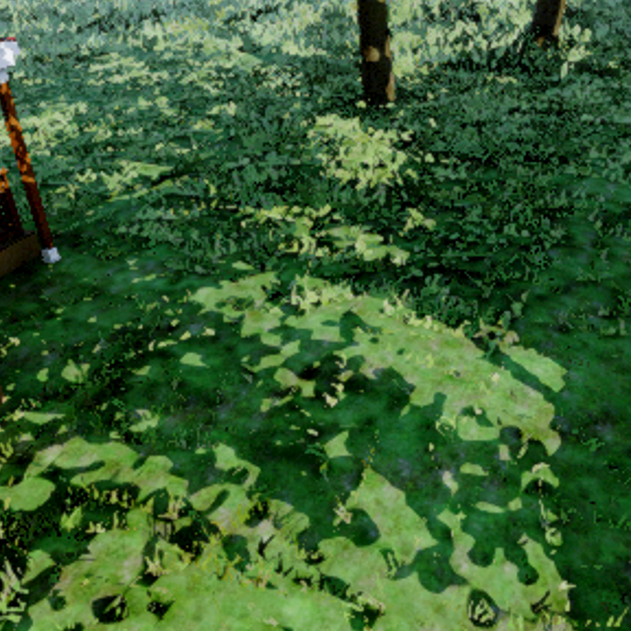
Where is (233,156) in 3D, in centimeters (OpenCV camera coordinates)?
(-170, -331, 1487)

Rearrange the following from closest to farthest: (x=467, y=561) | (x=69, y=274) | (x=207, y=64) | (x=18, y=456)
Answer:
(x=467, y=561), (x=18, y=456), (x=69, y=274), (x=207, y=64)

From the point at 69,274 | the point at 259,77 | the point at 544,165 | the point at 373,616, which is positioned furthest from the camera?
the point at 259,77

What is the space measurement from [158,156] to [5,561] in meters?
10.8

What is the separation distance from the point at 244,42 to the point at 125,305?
1739 cm

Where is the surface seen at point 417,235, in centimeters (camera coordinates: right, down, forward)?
(164, -127, 1122)

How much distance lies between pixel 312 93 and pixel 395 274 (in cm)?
1049

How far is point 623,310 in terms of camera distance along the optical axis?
9031 mm

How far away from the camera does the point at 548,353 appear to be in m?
8.25

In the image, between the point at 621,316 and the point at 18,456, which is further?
the point at 621,316

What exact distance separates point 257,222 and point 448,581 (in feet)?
25.0

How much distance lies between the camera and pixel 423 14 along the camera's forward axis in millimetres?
25448

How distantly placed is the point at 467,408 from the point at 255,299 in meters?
3.55

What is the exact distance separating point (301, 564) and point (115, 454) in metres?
2.42

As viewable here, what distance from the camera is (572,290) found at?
31.3 ft

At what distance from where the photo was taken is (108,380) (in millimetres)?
8129

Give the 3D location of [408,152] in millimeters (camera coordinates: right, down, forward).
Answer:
(1911, -3300, 14332)

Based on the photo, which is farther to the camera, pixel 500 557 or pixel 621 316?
pixel 621 316

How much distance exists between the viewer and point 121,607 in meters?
5.62

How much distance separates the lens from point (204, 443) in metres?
7.19

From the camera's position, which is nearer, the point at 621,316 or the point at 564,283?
the point at 621,316

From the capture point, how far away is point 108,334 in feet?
30.1

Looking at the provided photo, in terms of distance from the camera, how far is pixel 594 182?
1274cm
